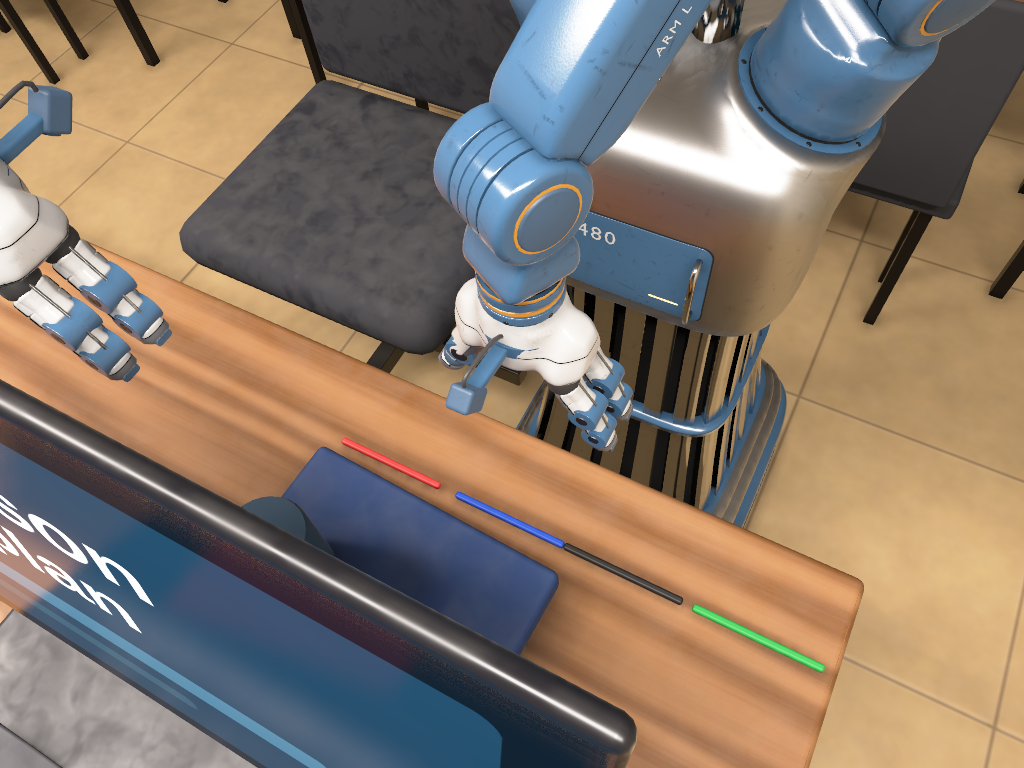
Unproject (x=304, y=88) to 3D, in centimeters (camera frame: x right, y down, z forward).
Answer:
(-63.0, -89.8, 241.5)

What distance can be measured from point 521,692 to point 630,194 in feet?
2.206

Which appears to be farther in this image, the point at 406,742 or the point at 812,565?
the point at 812,565

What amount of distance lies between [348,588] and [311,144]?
142.4cm

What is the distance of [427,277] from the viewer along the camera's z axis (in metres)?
1.324

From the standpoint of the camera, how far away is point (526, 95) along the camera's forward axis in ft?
1.341

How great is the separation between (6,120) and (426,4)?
70.27 inches

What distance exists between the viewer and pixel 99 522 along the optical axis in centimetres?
30.1

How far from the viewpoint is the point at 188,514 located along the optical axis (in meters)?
0.246

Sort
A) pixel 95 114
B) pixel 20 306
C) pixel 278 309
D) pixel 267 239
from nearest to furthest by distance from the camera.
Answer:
pixel 20 306 < pixel 267 239 < pixel 278 309 < pixel 95 114

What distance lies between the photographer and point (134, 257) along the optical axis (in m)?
2.097

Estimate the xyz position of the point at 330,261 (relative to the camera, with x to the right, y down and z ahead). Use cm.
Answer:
(-31.0, -20.9, 135.6)

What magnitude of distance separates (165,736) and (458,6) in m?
1.129

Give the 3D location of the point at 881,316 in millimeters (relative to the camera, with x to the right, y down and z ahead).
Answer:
(858, -157, 1846)

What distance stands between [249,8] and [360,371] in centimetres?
221.0

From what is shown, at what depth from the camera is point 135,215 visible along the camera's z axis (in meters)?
2.178

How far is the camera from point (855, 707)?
1415 millimetres

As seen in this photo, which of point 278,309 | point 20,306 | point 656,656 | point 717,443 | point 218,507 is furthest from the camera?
point 278,309

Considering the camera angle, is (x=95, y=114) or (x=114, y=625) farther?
(x=95, y=114)

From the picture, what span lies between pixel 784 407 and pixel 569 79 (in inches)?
52.00

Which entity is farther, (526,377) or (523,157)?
(526,377)

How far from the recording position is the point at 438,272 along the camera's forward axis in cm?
132.8

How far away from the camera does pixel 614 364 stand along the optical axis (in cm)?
60.2
